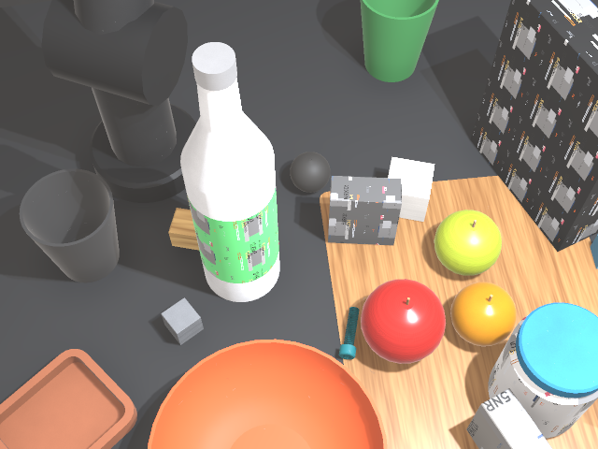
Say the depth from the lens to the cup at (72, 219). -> Around 31 inches
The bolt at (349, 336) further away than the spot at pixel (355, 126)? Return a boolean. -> False
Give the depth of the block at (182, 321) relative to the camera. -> Around 29 inches
